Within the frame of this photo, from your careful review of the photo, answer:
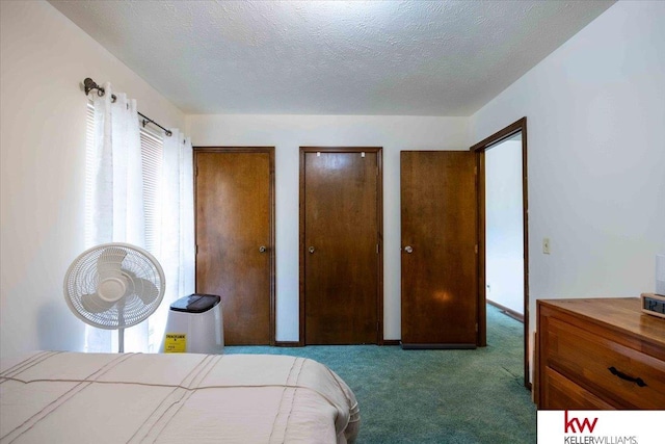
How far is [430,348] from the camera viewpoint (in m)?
2.76

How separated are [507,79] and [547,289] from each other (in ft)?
5.15

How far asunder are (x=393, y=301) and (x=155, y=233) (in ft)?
7.53

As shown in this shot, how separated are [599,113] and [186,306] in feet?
9.07

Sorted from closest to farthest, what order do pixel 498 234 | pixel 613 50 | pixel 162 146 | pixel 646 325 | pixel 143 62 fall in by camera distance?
pixel 646 325 < pixel 613 50 < pixel 143 62 < pixel 162 146 < pixel 498 234

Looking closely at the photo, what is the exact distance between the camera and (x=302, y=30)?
1.63m

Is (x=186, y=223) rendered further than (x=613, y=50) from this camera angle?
Yes

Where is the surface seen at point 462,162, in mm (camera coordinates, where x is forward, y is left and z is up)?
(2828, -1287, 584)

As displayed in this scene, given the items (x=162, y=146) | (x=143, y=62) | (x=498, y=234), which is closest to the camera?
(x=143, y=62)

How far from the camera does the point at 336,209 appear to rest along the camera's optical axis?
9.54 feet

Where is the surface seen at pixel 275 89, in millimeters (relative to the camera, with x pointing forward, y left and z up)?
(2352, 465, 1083)

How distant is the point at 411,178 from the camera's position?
2816 mm

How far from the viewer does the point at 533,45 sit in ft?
5.79

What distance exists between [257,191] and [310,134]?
0.79m

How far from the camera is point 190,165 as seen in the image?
2828 millimetres

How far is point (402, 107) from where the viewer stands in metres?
2.73

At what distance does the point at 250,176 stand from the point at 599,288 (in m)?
2.76

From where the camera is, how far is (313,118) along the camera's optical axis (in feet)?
9.62

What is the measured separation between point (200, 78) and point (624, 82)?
259 cm

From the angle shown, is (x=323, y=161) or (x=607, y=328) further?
(x=323, y=161)

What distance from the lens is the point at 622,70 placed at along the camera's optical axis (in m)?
1.42

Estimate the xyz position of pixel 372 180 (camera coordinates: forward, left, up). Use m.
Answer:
(2.93, -0.41, 0.42)

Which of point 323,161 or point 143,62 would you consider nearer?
point 143,62
